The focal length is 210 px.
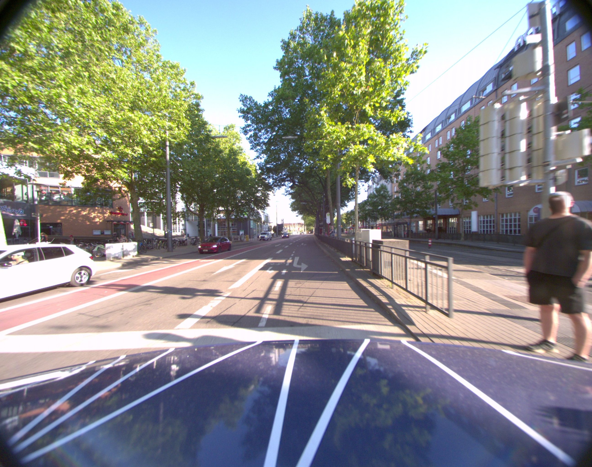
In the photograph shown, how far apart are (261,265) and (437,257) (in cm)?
1042

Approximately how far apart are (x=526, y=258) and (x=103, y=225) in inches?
1990

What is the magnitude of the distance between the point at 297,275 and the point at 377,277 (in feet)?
9.99

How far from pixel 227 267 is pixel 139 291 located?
429 centimetres

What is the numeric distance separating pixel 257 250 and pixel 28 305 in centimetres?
1472

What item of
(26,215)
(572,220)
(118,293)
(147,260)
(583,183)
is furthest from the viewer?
(26,215)

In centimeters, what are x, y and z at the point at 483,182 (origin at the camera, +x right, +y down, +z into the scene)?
(312, -89, 347)

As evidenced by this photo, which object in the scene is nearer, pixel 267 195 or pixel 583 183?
pixel 583 183

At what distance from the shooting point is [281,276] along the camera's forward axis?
7.87m

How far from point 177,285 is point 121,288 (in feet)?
5.92

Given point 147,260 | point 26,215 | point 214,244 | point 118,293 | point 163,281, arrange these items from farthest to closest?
1. point 26,215
2. point 214,244
3. point 147,260
4. point 163,281
5. point 118,293

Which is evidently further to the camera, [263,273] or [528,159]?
[263,273]

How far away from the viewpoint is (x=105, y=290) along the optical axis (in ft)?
22.3

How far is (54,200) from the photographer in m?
33.5

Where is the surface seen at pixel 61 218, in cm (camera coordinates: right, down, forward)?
(-3794, -281, 3341)

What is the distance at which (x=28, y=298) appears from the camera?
5496mm

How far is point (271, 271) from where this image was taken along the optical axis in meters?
8.78

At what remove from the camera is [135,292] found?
21.1ft

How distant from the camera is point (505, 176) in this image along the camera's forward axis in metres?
3.40

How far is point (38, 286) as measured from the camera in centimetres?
571

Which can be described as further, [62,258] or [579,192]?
[579,192]

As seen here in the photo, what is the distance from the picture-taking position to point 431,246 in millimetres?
19773

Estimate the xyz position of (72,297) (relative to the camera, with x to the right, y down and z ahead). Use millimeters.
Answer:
(-6597, 1820, 6110)
